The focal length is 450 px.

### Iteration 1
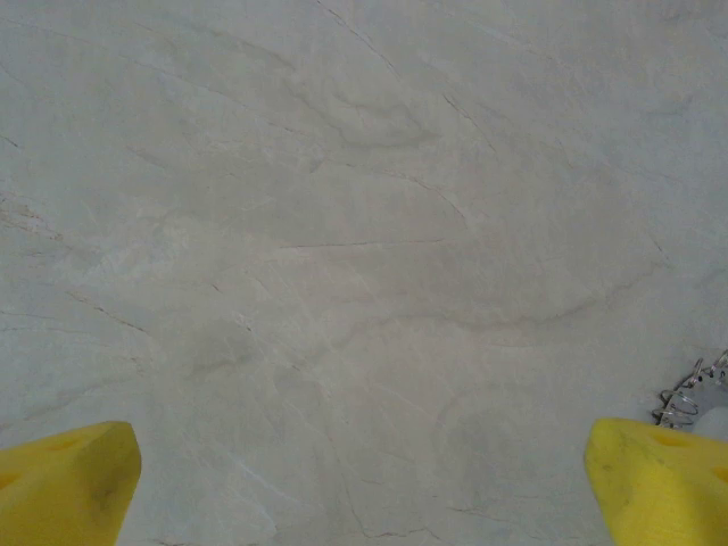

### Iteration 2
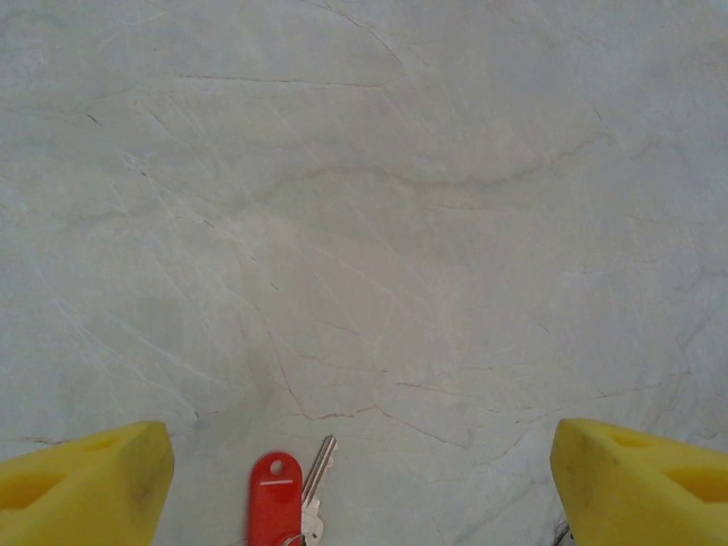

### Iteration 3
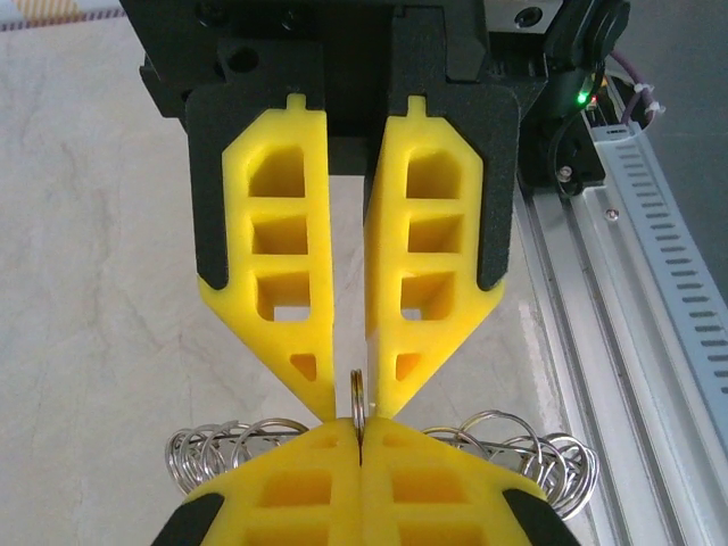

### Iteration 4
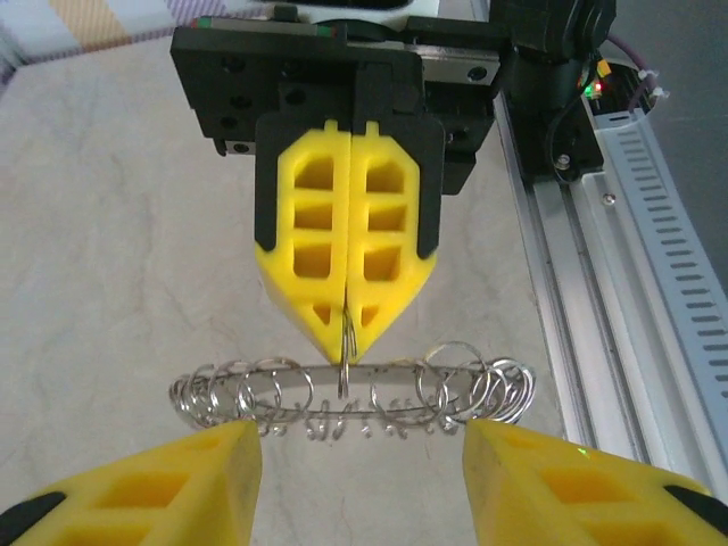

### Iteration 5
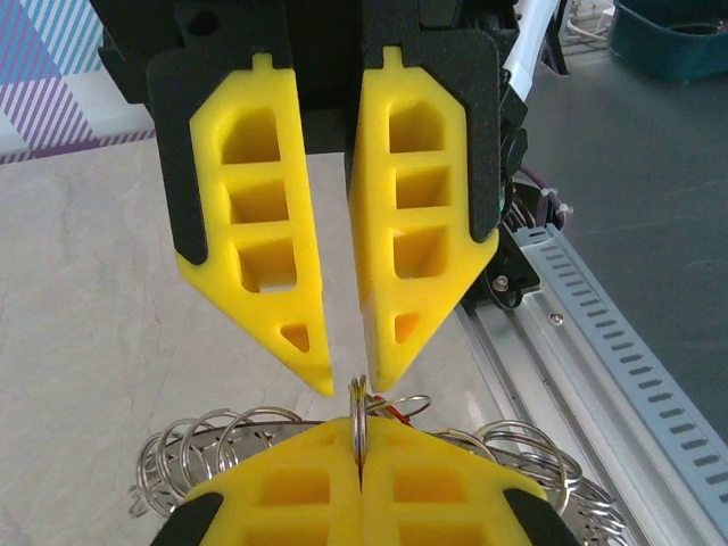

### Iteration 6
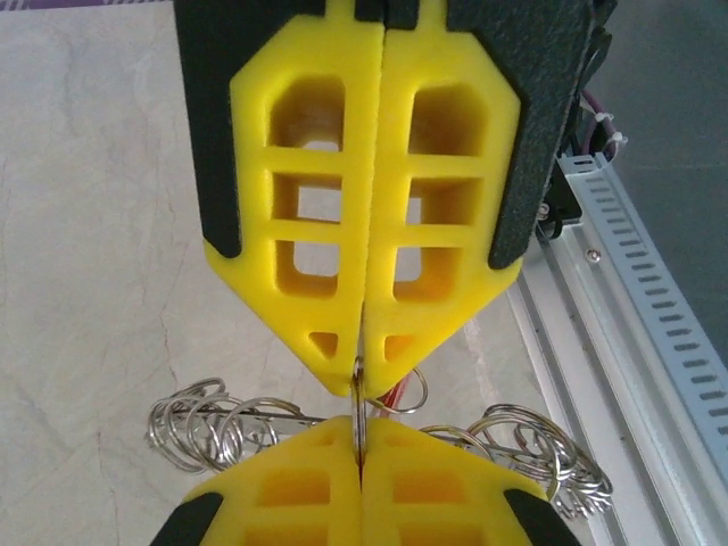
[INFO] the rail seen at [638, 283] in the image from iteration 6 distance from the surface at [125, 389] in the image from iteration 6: 36.8 cm
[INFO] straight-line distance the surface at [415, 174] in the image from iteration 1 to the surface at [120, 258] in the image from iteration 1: 17.2 cm
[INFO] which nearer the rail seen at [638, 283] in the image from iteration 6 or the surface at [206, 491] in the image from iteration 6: the surface at [206, 491] in the image from iteration 6
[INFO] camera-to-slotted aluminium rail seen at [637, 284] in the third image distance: 33.4 cm
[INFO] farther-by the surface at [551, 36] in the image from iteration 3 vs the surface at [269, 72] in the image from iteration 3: 22.8 cm
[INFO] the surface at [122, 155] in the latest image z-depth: 38.7 cm
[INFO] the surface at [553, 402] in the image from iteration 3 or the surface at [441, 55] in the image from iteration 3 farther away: the surface at [553, 402] in the image from iteration 3
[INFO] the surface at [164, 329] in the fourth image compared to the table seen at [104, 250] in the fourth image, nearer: the surface at [164, 329] in the fourth image
